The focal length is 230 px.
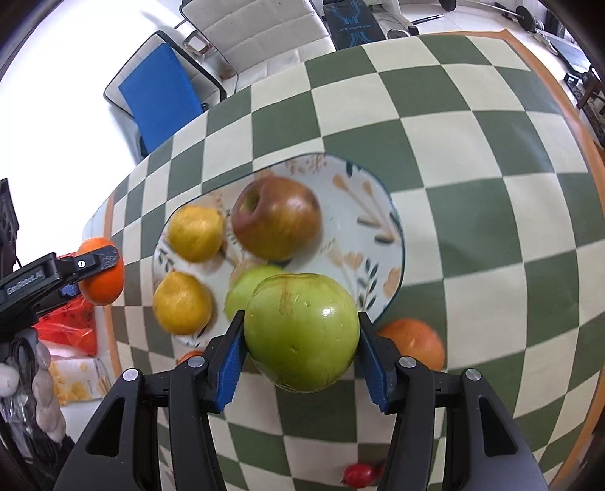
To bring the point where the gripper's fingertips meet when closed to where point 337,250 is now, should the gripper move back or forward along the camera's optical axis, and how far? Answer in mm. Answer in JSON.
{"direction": "forward", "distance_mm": 55}

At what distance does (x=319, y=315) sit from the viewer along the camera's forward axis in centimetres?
8.4

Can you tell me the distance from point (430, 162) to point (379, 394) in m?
0.182

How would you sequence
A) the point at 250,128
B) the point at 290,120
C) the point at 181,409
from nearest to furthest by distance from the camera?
1. the point at 181,409
2. the point at 290,120
3. the point at 250,128

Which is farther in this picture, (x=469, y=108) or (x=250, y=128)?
(x=250, y=128)

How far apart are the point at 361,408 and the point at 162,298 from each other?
20.2cm

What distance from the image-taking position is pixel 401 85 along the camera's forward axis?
17.7 centimetres

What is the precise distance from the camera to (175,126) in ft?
2.179

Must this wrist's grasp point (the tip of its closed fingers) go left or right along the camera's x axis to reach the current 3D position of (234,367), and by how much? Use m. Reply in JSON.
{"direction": "left", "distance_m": 0.027}

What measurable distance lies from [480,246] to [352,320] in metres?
0.138

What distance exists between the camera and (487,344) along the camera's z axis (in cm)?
13.4

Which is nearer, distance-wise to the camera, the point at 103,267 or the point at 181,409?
the point at 181,409

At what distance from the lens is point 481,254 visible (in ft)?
0.472

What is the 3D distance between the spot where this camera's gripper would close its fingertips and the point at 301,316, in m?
0.048

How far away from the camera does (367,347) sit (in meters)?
0.084

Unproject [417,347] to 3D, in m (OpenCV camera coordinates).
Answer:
(0.069, 0.054, 0.118)

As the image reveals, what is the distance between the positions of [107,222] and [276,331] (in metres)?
0.560

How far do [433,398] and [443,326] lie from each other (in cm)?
12.6

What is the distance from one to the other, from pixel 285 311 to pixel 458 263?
146mm

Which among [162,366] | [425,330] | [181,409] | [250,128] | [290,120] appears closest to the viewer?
[181,409]

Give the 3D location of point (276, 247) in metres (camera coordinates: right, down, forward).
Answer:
(-0.016, -0.006, 0.158)

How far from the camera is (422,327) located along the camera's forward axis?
130 mm

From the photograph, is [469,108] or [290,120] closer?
[469,108]

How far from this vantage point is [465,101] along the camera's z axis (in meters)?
0.149

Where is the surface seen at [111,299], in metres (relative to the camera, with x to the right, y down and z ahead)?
(-0.172, 0.039, 0.158)

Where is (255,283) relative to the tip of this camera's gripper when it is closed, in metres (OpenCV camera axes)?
(-0.032, -0.018, 0.026)

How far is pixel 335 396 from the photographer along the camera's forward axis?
0.588 ft
